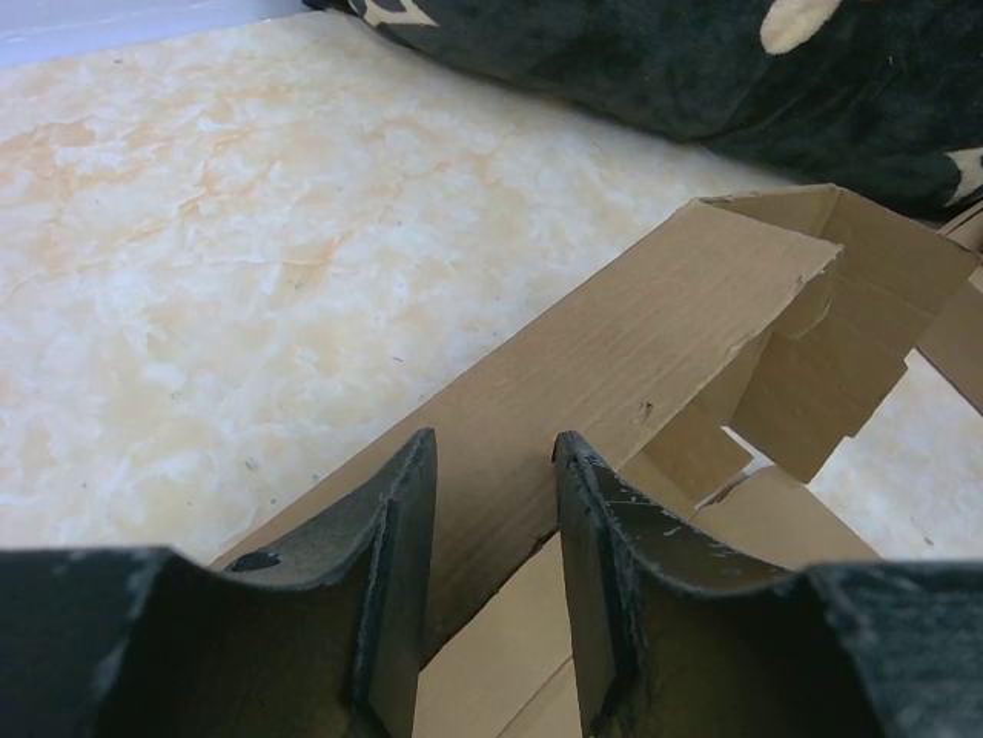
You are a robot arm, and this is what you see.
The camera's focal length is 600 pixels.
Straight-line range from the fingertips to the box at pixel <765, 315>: 9.7 centimetres.
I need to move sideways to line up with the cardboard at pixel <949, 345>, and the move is 33.4 centimetres to the right.
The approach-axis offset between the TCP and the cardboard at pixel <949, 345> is 22.2 centimetres.
